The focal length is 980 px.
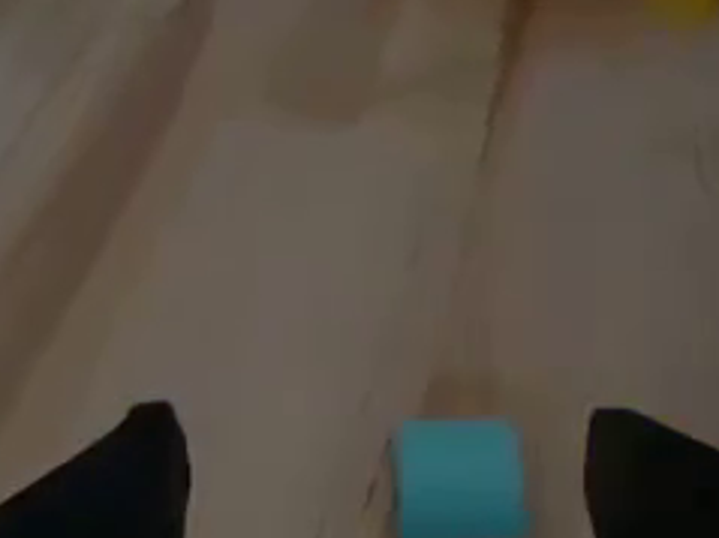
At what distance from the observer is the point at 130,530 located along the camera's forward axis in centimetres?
7.9

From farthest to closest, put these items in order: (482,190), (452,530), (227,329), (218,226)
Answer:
(482,190), (218,226), (227,329), (452,530)

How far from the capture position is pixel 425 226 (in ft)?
1.075

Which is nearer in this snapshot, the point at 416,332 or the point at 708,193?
the point at 416,332

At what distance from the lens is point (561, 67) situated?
399mm

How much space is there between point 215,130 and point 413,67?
0.288 ft

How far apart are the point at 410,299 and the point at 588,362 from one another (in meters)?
0.057

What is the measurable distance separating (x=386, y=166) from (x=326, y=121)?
3.2cm

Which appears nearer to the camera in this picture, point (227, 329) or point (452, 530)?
point (452, 530)

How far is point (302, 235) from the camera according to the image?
320 mm

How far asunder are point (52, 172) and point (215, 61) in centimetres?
8.6

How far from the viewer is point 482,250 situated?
1.056ft

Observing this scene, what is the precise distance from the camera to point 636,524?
0.095 metres

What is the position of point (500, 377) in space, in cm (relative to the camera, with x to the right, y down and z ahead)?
(4.1, 3.2, 28.6)

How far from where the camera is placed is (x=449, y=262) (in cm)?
31.7

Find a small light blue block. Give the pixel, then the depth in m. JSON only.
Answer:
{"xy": [458, 482], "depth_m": 0.242}

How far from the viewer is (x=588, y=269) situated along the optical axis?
32.1 centimetres

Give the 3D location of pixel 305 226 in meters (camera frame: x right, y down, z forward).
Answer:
(-0.018, -0.014, 0.323)
